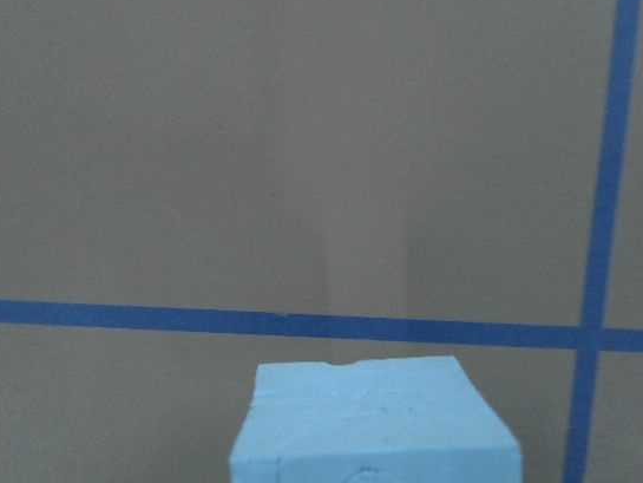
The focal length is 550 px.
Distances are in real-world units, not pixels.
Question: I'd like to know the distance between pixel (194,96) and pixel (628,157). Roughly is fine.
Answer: Roughly 18 cm.

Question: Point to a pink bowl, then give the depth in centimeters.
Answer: I can't find the pink bowl in this picture.

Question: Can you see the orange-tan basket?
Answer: No.

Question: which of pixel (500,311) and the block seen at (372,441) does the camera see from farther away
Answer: Pixel (500,311) is the farther one.

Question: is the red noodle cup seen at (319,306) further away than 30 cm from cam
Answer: I can't tell, because I don't see any red noodle cup.

